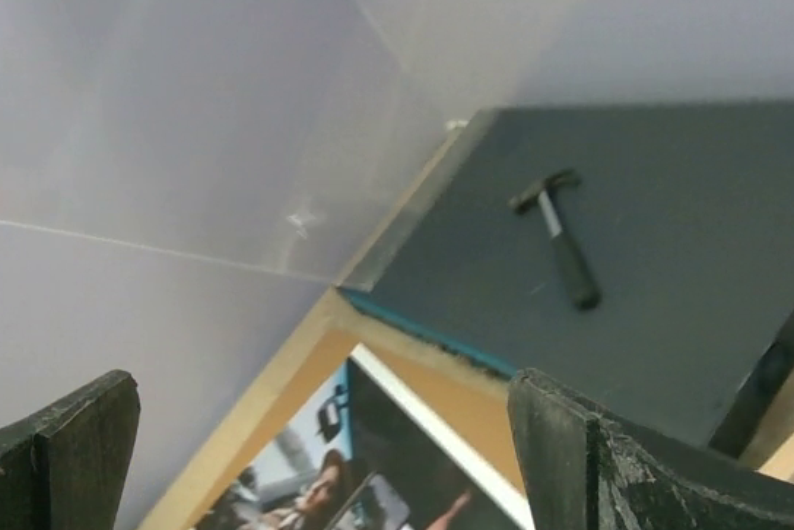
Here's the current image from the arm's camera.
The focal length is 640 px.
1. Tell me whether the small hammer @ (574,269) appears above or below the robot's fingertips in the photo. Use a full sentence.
The small hammer @ (574,269) appears above the robot's fingertips in the photo.
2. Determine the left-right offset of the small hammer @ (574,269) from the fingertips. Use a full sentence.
Compared with the fingertips, the small hammer @ (574,269) sits off to the side by 20 centimetres right.
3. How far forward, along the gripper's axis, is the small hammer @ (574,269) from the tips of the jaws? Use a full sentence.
Counting only the direction the gripper points, the small hammer @ (574,269) is ahead of the jaw tips by 27 centimetres.
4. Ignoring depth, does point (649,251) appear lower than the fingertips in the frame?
No.
